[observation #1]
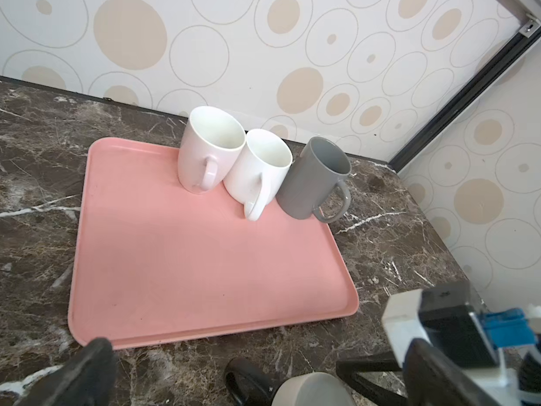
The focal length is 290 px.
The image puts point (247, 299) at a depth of 0.378 m.
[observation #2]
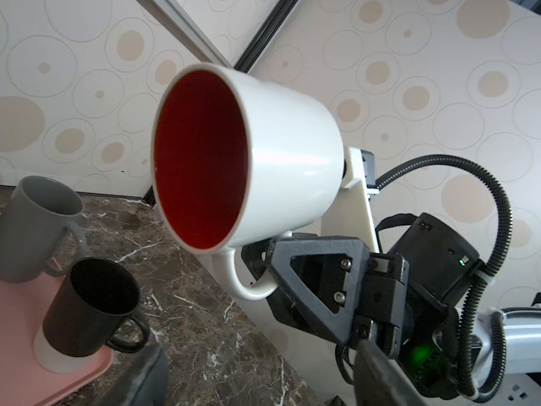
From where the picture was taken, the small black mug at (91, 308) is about 0.308 m away.
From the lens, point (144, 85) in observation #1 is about 0.501 m away.
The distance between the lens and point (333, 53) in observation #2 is 0.786 m.
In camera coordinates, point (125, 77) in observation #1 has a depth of 0.480 m.
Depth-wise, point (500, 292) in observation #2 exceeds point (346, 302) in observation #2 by 0.483 m.
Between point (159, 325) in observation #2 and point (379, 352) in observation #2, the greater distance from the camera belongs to point (159, 325) in observation #2.
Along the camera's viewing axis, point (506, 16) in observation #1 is 0.618 m out.
